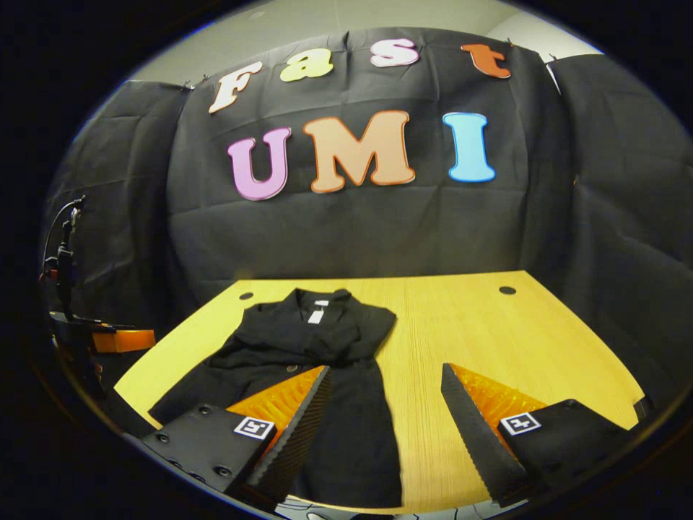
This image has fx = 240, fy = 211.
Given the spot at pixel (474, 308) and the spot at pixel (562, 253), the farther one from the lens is the spot at pixel (562, 253).
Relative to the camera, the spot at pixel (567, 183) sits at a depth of 578 millimeters.
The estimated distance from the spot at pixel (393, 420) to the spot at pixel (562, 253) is 979 millimeters.
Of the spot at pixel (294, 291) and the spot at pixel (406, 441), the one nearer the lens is the spot at pixel (406, 441).
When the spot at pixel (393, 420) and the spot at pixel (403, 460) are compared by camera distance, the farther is the spot at pixel (393, 420).
